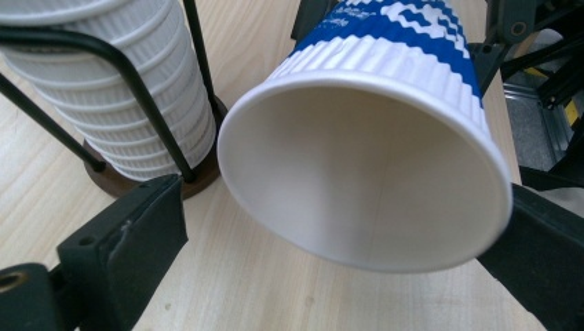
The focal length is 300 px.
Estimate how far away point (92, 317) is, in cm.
6.1
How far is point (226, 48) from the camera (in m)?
0.291
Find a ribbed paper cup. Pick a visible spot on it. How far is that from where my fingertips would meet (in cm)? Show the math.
Where the fingertips would meet: pixel (319, 182), depth ≈ 11.2 cm
Ribbed paper cup: pixel (361, 163), depth ≈ 11.0 cm
Ahead = object depth - fingertip depth = 11.0 - 11.2 = -0.2 cm
Right of the fingertips ≈ 1.5 cm
Down from the fingertips ≈ -0.7 cm
Distance = sqrt(ahead^2 + right^2 + down^2) = sqrt((-0.2)^2 + 1.5^2 + (-0.7)^2) = 1.7 cm
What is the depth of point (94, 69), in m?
0.118
